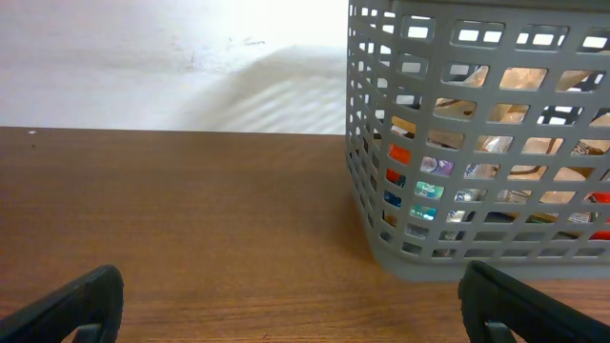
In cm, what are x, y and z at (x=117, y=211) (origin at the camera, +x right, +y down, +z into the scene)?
(-23.4, 5.0, 38.3)

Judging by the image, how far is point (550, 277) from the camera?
0.32 m

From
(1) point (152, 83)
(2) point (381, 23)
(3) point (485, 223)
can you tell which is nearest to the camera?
(2) point (381, 23)

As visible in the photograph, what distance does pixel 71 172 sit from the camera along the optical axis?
456 millimetres

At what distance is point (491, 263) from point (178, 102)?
1.822 feet

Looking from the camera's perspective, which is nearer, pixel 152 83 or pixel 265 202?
pixel 265 202

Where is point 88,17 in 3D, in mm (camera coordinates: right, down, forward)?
(-359, -256, 507)

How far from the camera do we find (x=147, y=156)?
1.673ft

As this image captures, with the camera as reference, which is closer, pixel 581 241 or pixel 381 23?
pixel 381 23

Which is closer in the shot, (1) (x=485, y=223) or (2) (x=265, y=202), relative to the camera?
(1) (x=485, y=223)

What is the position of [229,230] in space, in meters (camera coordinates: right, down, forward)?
(-0.090, 0.069, 0.367)

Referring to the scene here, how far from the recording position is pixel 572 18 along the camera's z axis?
16.6 cm

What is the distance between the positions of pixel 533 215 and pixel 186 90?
21.87 inches

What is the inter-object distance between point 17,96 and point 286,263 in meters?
0.60

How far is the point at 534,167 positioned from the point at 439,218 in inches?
3.08

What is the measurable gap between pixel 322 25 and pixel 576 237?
460 mm

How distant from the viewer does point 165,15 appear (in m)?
0.51

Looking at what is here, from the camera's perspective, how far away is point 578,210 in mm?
250

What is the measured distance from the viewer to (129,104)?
1.908ft

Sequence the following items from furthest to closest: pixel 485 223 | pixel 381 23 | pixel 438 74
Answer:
1. pixel 485 223
2. pixel 381 23
3. pixel 438 74

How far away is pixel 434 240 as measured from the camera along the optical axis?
10.55 inches

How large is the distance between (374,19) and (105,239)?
356 mm

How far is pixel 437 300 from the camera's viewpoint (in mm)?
295
